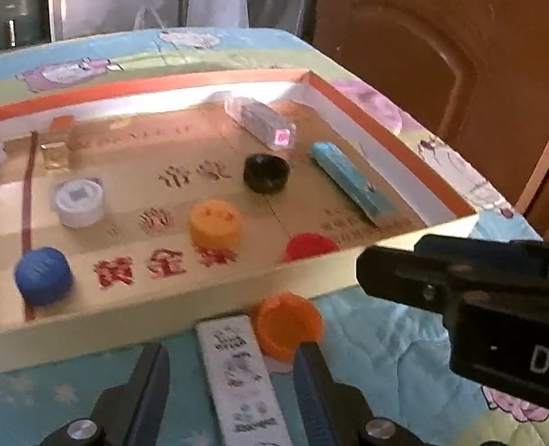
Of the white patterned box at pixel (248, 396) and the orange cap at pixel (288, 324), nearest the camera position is the white patterned box.
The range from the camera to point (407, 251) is 5.3 in.
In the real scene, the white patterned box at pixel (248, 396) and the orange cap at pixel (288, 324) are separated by 1.6 in, point to point.
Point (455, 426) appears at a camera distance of 6.1 in.
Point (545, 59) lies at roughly 18.0 in from the camera.
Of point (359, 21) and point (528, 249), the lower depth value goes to point (528, 249).
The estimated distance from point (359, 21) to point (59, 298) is 38.5 in.
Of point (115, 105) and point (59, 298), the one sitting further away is point (115, 105).
